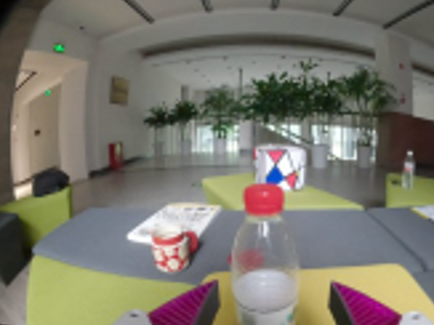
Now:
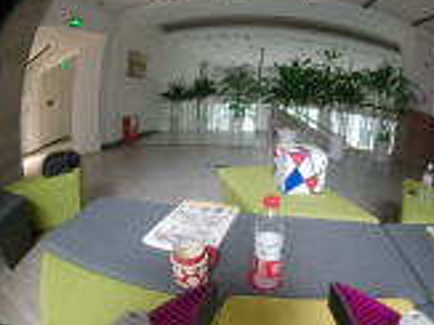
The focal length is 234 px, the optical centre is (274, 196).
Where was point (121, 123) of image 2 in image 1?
[107, 150]
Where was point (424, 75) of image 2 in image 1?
[400, 76]
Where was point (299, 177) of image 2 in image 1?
[279, 174]
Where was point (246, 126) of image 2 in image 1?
[230, 147]
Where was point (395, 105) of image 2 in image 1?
[373, 109]
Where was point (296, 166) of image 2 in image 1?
[275, 164]
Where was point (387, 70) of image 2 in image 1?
[363, 75]
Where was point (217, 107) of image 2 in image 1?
[200, 132]
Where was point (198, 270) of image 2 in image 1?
[177, 251]
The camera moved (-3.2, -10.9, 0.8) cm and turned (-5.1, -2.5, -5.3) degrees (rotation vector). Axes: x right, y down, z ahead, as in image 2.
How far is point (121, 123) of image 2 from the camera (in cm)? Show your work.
Same point in image 1: (107, 150)
Lens distortion: too large to triangulate
Depth by eye ≈ 416.9 cm
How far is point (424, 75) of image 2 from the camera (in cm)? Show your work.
Same point in image 1: (400, 76)
Lens distortion: too large to triangulate
Depth by eye ≈ 351.7 cm
